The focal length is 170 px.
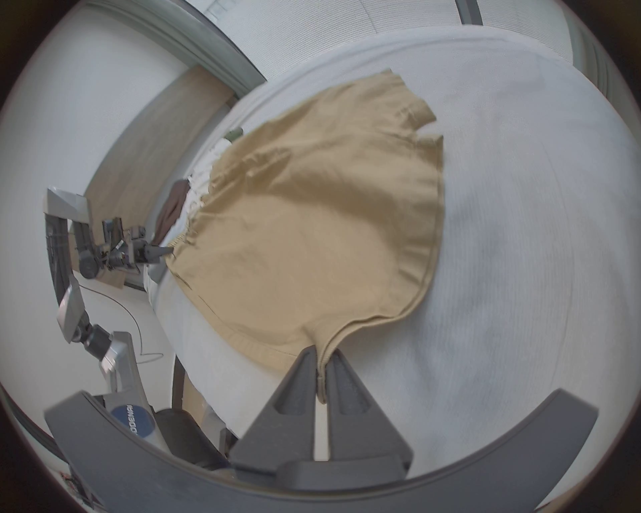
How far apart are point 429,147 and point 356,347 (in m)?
0.171

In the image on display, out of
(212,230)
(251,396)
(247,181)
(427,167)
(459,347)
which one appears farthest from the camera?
(212,230)

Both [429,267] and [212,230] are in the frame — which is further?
[212,230]

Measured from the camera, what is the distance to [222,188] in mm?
270

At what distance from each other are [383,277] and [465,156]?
0.423 ft

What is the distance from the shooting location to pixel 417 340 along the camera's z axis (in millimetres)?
96

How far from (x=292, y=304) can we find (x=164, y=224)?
0.594 m

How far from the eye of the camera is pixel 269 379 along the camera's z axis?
0.140 meters

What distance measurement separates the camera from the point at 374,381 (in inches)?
3.92

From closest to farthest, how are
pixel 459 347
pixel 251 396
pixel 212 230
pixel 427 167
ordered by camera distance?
pixel 459 347
pixel 427 167
pixel 251 396
pixel 212 230

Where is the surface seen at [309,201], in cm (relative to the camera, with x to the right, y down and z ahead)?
(-1.1, -5.7, 17.3)

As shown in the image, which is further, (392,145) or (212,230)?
(212,230)

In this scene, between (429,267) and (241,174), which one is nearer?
(429,267)

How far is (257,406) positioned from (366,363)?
127 millimetres

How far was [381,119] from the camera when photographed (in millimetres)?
153

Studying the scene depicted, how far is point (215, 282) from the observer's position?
0.701 feet

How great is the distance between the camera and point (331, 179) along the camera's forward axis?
14.4cm

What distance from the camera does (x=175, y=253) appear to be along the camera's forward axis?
309mm

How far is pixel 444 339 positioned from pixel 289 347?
0.374 ft

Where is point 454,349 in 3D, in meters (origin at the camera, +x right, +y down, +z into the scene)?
(0.083, 0.056, 0.081)

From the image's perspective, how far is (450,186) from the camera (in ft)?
0.362

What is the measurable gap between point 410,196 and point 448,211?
0.108 ft

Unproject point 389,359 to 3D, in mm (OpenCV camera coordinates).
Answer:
(46, 68, 100)
